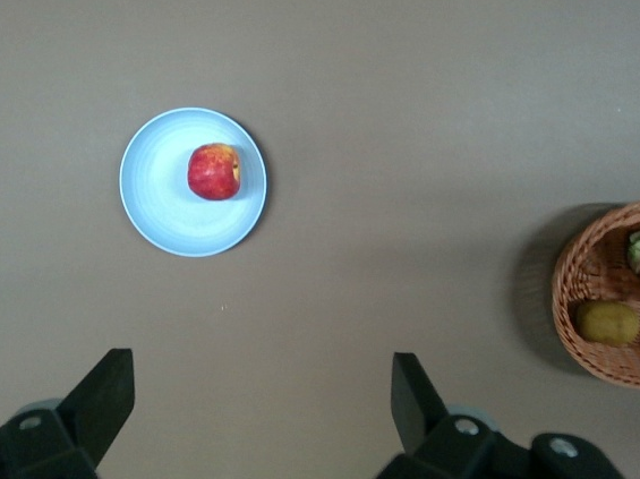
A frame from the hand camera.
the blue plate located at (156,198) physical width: 20cm
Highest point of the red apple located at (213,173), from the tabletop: 8cm
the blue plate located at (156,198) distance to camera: 61cm
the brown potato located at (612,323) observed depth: 55cm
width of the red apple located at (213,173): 6cm
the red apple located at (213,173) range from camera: 54cm
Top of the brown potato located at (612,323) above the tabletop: 6cm
